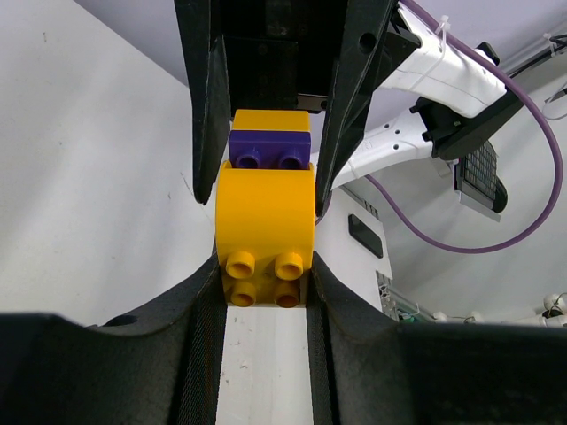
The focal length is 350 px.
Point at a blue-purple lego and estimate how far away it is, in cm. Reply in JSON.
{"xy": [252, 148], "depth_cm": 12.4}
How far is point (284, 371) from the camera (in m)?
0.553
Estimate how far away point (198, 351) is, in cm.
9.0
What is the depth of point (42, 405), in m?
0.039
